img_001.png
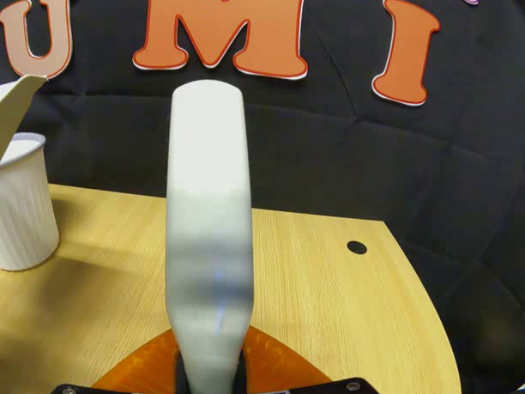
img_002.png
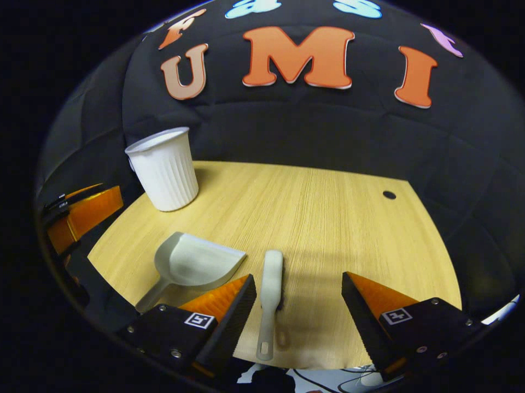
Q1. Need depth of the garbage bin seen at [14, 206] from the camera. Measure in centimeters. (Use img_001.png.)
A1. 26.1

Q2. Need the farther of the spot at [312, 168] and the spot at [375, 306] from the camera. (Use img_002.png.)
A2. spot at [312, 168]

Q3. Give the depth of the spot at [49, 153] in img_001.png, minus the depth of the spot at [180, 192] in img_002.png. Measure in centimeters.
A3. 11.0

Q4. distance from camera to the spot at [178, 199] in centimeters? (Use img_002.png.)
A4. 37.8

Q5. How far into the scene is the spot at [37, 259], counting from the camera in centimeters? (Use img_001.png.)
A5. 31.2

